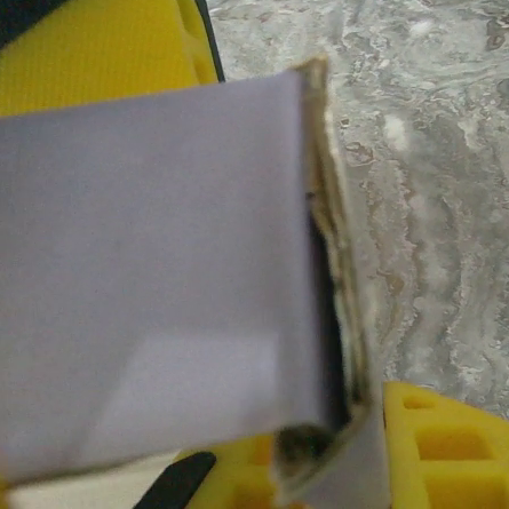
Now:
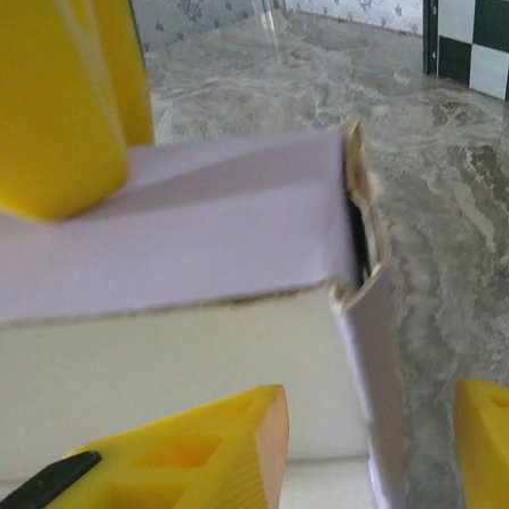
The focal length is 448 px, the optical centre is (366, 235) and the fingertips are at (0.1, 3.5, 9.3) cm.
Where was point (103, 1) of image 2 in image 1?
out of view
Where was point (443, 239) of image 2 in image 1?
[473, 218]
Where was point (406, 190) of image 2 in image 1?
[437, 144]
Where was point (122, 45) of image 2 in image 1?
out of view
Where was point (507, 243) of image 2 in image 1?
out of view
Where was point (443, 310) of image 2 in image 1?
[458, 321]
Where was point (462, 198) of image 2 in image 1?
[507, 158]
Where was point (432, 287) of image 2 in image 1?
[450, 287]
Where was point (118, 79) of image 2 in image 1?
out of view
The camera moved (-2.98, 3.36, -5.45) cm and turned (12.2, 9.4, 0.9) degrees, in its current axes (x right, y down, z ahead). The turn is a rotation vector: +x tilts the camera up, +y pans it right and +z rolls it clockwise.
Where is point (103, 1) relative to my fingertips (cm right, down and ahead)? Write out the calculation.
Match in image 1: out of view, so can't triangulate
Depth ≈ 9.1 cm
Right of the camera = (x - centre x) · depth / focal length = (103 - 366) · 9.1 / 448 = -5.3 cm
Down from the camera = (y - centre y) · depth / focal length = (1 - 235) · 9.1 / 448 = -4.8 cm
Offset = (right, down, depth) - fingertips = (-5.3, -4.8, 9.1) - (0.1, 3.5, 9.3) = (-5.4, -8.3, -0.2) cm
If I closed now, would that point be between the fingertips? no
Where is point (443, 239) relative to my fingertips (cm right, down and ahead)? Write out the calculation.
Match in image 1: (473, 218)
Lens distortion: small
Without the rotation = (473, 218) rotated by (-12.2, -9.4, -0.9) degrees = (399, 313)
Shift in y = 313 - 239 = 74 px
Pixels from centre = 313 - 235 = 78 px
Depth = (focal length · move down - pixels from centre · move ahead) / shift = (448 · 3.36 - 78 · (-5.45)) / 74 = (1505.28 - (-425.1)) / 74 = 1930.38 / 74 = 26.1 cm
Right of the camera = (x - centre x) · depth / focal length = (443 - 366) · 26.1 / 448 = 4.5 cm
Down from the camera = (y - centre y) · depth / focal length = (239 - 235) · 26.1 / 448 = 0.2 cm
Offset = (right, down, depth) - fingertips = (4.5, 0.2, 26.1) - (0.1, 3.5, 9.3) = (4.4, -3.3, 16.8) cm
If I closed now, would that point be between the fingertips? no
